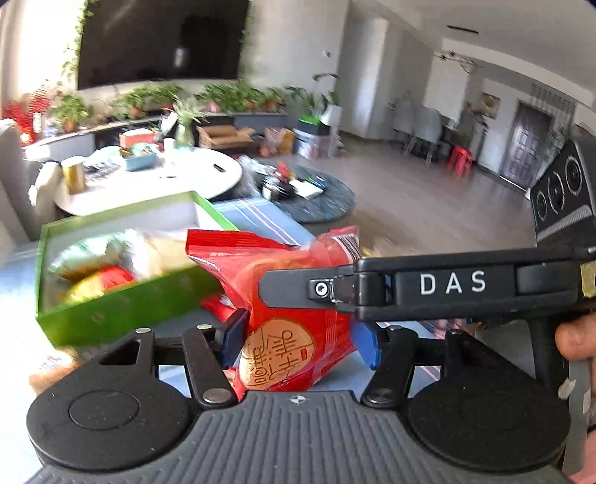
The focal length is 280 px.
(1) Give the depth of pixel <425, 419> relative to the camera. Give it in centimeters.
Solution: 4.9 cm
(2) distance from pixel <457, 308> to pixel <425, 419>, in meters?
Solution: 0.032 m
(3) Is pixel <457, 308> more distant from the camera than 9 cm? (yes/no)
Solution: No
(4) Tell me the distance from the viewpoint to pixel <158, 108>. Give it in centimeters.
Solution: 200.8 cm
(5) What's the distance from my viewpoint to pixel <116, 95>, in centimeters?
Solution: 176.8 cm
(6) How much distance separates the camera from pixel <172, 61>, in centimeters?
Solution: 190.4 cm
